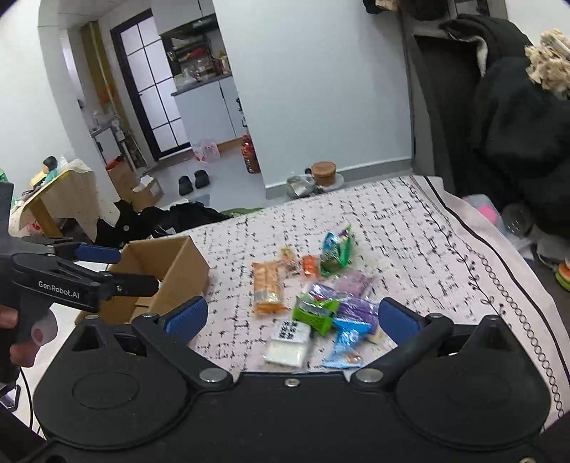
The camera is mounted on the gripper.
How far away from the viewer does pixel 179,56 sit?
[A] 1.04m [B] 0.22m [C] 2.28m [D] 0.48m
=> C
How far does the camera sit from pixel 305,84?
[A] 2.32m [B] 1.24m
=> B
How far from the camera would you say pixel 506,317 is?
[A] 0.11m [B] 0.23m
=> B
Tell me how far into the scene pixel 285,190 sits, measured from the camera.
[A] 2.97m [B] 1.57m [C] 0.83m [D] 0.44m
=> B
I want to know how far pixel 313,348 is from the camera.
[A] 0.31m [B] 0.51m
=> A
